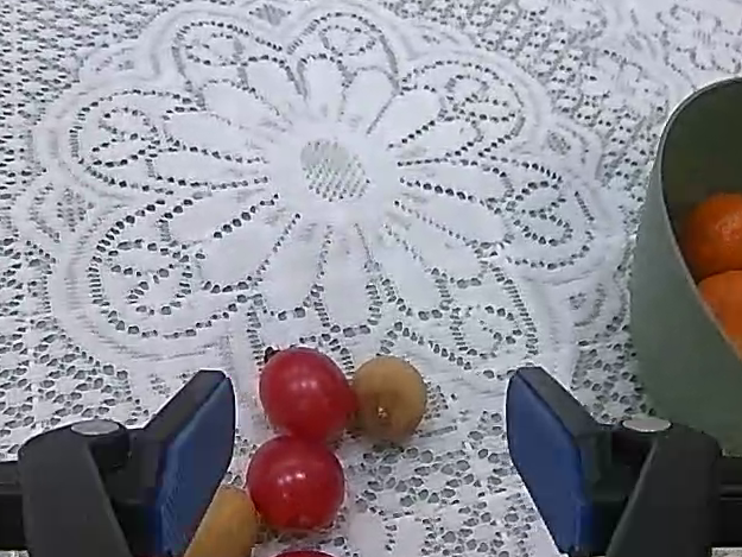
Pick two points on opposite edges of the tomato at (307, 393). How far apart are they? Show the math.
Physical size ≈ 3.2 cm
Edges: (259, 381), (356, 405)
Size in pixels = √((356 − 259)² + (405 − 381)²) = 100 px
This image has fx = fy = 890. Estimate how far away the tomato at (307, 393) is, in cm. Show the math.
Distance from the camera = focal length × physical size ÷ size in pixels = 890 × 3.2 ÷ 100 = 28.5 cm
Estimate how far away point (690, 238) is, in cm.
35.4
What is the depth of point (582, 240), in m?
0.379
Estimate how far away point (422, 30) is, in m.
0.463
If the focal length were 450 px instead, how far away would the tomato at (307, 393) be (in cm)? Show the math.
Distance from the camera = focal length × physical size ÷ size in pixels = 450 × 3.2 ÷ 100 = 14.4 cm
